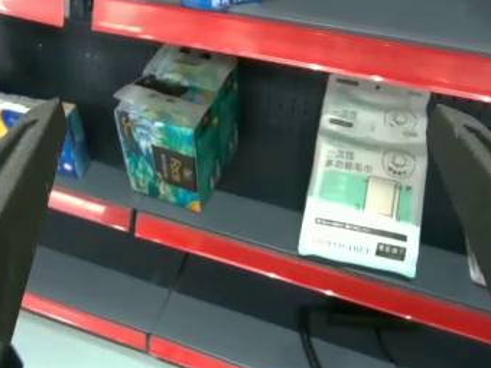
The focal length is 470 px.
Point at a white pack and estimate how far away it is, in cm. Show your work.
Position in the image: (364, 204)
Endpoints: (313, 165), (423, 184)
Size in the image = sqrt((423 - 313)^2 + (184 - 165)^2) = 112 px
Actual size: about 16.3 cm
Distance from the camera = focal length * actual size / size in the image = 470 * 16.3 / 112 = 68.4 cm
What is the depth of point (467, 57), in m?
0.43
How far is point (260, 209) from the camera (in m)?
0.77
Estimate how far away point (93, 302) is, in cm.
98.6
